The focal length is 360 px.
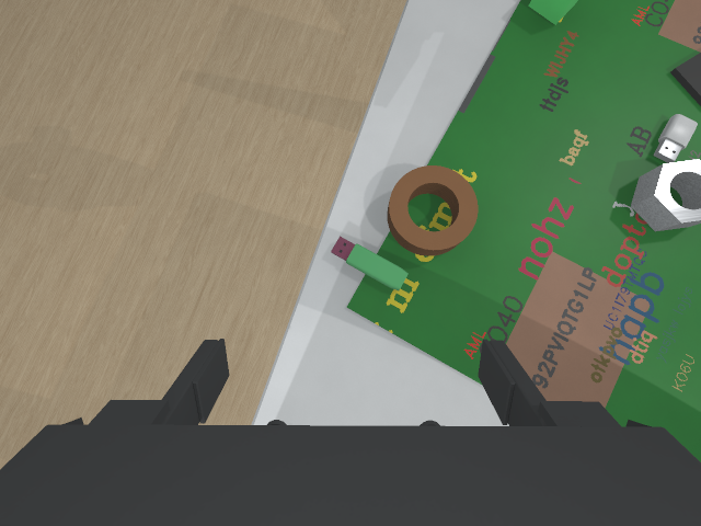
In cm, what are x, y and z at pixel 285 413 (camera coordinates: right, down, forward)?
(-4.1, 9.5, 22.9)

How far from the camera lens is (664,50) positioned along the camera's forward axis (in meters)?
0.26

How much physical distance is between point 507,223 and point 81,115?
140.0 centimetres

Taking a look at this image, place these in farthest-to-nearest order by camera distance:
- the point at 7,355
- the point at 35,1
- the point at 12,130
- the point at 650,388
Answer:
1. the point at 35,1
2. the point at 12,130
3. the point at 7,355
4. the point at 650,388

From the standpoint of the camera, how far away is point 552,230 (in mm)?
241

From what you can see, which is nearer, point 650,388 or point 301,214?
point 650,388

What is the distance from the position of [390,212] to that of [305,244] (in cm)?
84.5

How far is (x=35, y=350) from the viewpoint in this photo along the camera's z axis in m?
1.03

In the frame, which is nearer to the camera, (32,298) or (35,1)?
(32,298)

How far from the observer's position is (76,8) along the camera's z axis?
123.0cm

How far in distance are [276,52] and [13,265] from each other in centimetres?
103.2

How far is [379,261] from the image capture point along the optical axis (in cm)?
23.4

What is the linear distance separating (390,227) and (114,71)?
1.37 meters

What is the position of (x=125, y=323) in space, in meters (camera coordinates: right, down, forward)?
(-0.642, 0.174, 1.035)

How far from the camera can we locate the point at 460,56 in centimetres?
26.8

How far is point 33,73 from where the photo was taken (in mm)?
1190

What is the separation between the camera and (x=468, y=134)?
0.26 metres
